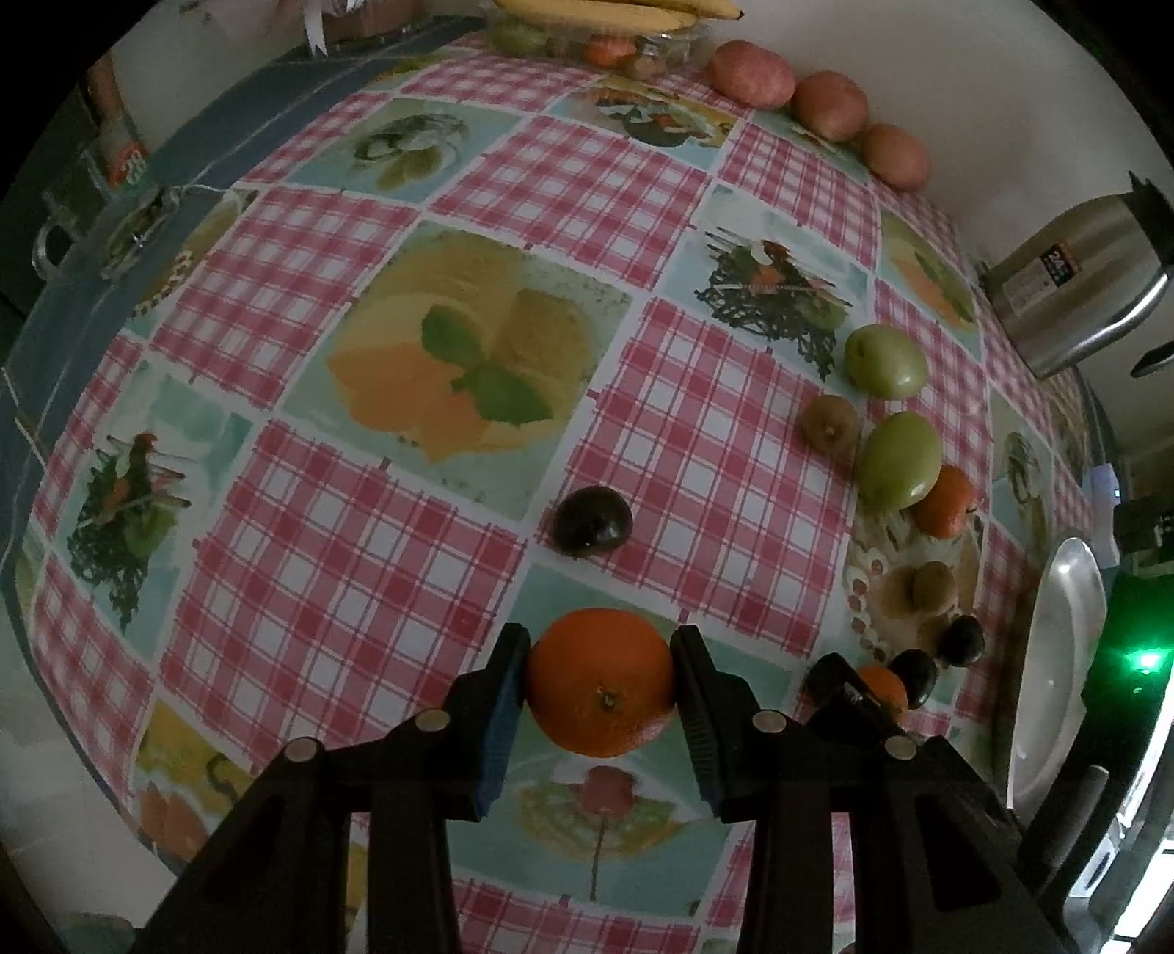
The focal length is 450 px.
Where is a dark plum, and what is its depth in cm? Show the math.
Position in the image: (591, 520)
Edges: (547, 536), (630, 508)
Span in pixels = sqrt((630 - 547)**2 + (536 - 508)**2) = 88 px
Real span ~ 2.9 cm
Distance from the camera = focal length * real span / span in pixels = 450 * 2.9 / 88 = 14.8 cm
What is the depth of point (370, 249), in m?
0.171
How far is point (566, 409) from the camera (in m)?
0.171
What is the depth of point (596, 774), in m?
0.143
